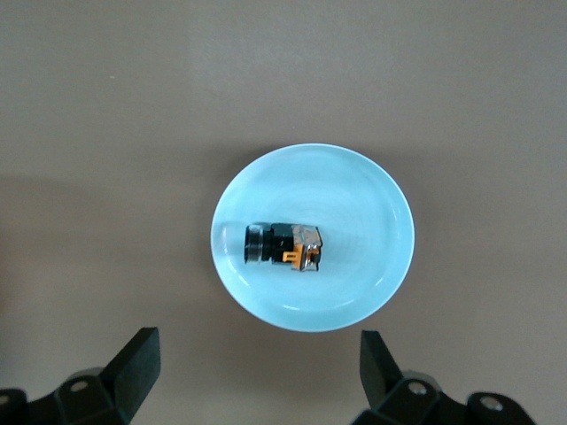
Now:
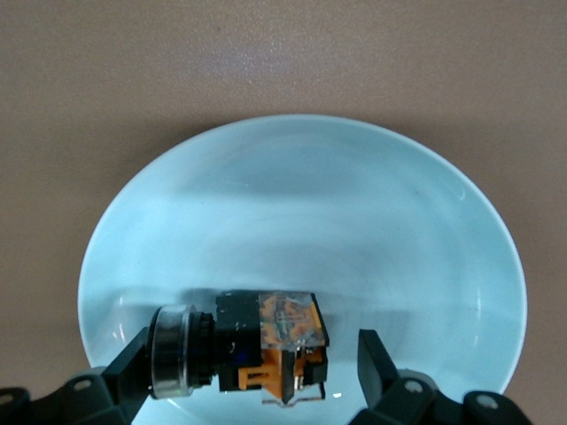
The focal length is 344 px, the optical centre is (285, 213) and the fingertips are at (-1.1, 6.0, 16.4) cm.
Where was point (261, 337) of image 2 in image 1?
[294, 240]
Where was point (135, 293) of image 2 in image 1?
[233, 224]
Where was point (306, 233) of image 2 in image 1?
[314, 197]
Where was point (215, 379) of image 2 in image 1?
[270, 259]
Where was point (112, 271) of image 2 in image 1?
[224, 213]
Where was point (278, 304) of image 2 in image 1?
[300, 229]
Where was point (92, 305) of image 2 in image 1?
[215, 228]
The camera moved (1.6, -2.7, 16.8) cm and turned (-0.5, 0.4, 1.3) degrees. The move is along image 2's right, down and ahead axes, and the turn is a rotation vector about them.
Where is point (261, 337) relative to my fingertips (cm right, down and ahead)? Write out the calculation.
Same point in image 1: (294, 240)
Lens distortion: small
Corrected for the turn = (294, 240) rotated by (0.5, -0.4, -1.3) degrees = (292, 237)
Shift in y = 237 - 337 = -100 px
Pixels from centre = 237 - 213 = 24 px
Depth = (focal length * move down - pixels from centre * move ahead) / shift = (344 * (-2.7) - 24 * 16.8) / (-100) = (-928.8 - 403.2) / (-100) = -1332 / (-100) = 13.3 cm
Right of the camera = (x - centre x) * depth / focal length = (261 - 285) * 13.3 / 344 = -0.9 cm
Down from the camera = (y - centre y) * depth / focal length = (337 - 213) * 13.3 / 344 = 4.8 cm
From the fingertips = (right, down, depth) - fingertips = (-0.9, 4.8, 13.3) - (-1.1, 6.0, 16.4) = (0.2, -1.2, -3.1) cm
If I closed now, would that point be between the fingertips? maybe
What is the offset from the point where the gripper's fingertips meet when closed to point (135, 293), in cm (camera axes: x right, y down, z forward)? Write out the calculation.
Same point in image 1: (233, 224)
Lens distortion: small
Corrected for the turn = (233, 224) rotated by (0.5, -0.4, -1.3) degrees = (231, 222)
Shift in x = 231 - 135 = 96 px
Pixels from centre = 231 - 285 = -54 px
Depth = (focal length * move right - pixels from centre * move ahead) / shift = (344 * 1.6 - (-54) * 16.8) / 96 = (550.4 - (-907.2)) / 96 = 1457.6 / 96 = 15.2 cm
Right of the camera = (x - centre x) * depth / focal length = (135 - 285) * 15.2 / 344 = -6.6 cm
Down from the camera = (y - centre y) * depth / focal length = (293 - 213) * 15.2 / 344 = 3.5 cm
From the fingertips = (right, down, depth) - fingertips = (-6.6, 3.5, 15.2) - (-1.1, 6.0, 16.4) = (-5.5, -2.5, -1.2) cm
If I closed now, would that point be between the fingertips? no
